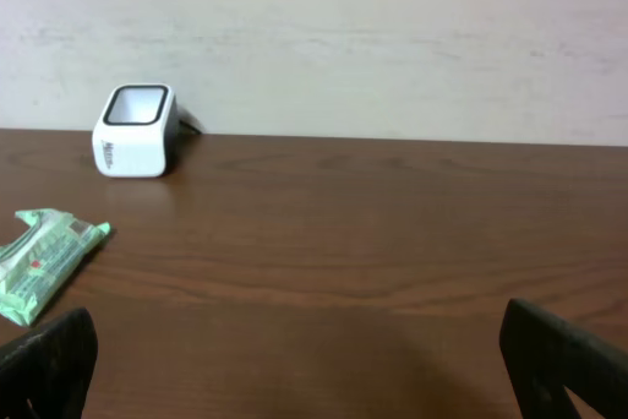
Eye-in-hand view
Compared with the fingertips, the green packet sits off to the side by 8.2 inches left.
For the fingertips to be even with the green packet, the arm must advance 6.8 inches.
